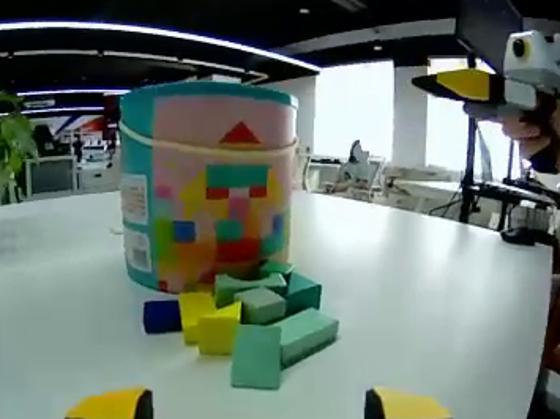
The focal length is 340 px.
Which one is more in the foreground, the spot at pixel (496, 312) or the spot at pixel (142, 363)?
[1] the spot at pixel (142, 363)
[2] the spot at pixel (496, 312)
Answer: [1]
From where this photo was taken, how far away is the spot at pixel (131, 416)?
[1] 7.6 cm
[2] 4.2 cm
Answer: [1]
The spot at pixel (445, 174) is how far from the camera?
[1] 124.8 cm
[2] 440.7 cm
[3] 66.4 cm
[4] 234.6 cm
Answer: [2]
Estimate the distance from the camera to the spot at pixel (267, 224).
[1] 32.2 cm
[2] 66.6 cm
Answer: [1]
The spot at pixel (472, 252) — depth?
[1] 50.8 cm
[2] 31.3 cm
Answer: [1]
